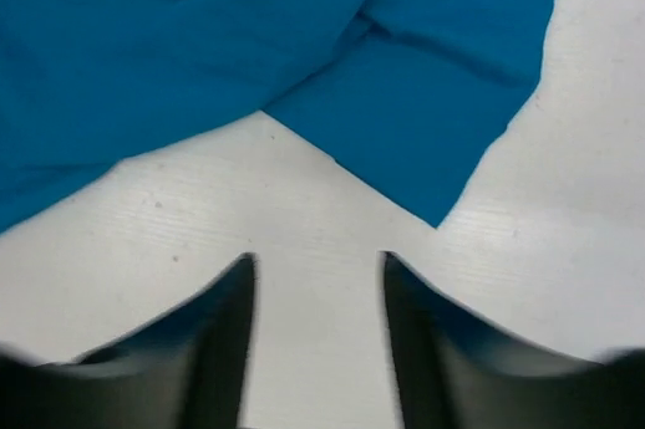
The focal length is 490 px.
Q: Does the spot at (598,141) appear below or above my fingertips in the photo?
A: above
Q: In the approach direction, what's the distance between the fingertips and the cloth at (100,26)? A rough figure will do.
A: approx. 18 centimetres
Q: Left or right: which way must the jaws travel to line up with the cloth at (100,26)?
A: left
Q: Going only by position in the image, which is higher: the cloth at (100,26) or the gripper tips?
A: the cloth at (100,26)
